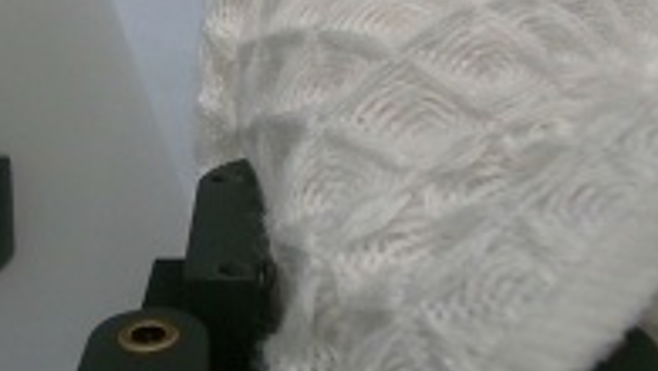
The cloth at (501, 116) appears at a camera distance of 8 cm.
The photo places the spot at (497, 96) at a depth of 8 cm.
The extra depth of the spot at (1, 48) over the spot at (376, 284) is 5 cm.
